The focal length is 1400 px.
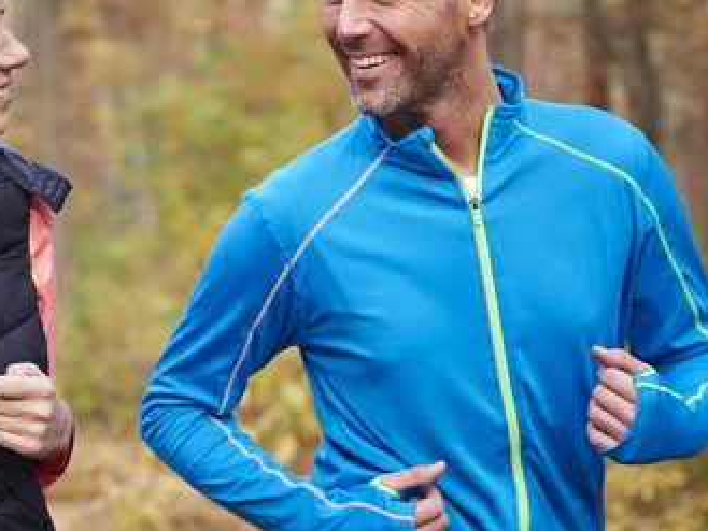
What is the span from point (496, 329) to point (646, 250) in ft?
1.61

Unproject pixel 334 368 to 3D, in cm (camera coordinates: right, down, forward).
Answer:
(-5, 24, 324)

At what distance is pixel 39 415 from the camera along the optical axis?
9.36ft

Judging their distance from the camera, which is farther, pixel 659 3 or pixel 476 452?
pixel 659 3

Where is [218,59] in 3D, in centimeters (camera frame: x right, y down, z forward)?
(-147, -224, 1521)

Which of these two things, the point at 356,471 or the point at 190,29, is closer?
the point at 356,471

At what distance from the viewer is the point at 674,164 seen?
122 feet

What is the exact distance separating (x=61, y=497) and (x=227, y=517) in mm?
2120

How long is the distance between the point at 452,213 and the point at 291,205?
37cm

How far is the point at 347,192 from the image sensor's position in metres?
3.27

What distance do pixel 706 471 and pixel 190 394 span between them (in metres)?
8.08

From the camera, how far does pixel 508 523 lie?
3.13 m

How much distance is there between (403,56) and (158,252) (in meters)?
12.6

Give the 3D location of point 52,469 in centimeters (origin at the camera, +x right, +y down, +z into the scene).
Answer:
(-70, 47, 319)

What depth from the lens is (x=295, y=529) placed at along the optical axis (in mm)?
3093

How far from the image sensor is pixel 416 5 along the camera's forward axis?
324cm

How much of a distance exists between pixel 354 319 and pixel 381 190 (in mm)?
315

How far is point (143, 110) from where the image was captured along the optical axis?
49.7 ft

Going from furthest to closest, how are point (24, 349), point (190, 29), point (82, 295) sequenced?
point (190, 29) > point (82, 295) > point (24, 349)

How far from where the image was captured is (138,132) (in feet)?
82.4

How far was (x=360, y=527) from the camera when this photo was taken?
305cm

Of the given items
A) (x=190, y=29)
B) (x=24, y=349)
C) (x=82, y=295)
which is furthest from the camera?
(x=190, y=29)

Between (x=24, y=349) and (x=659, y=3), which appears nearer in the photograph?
(x=24, y=349)
